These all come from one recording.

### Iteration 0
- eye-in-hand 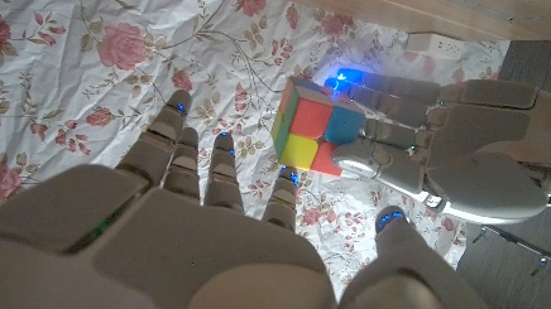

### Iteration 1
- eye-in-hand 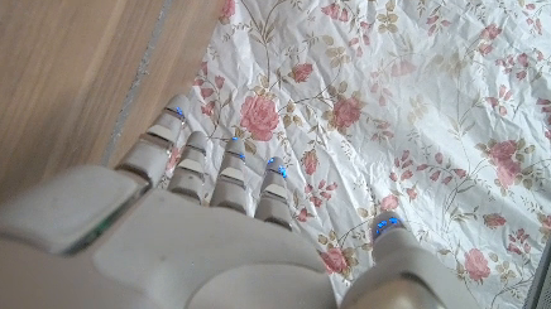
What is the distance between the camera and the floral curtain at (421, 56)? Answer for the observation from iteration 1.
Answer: 58.5 cm
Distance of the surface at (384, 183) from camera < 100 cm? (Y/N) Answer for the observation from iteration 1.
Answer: Y
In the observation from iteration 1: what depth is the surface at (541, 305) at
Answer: 124.6 cm
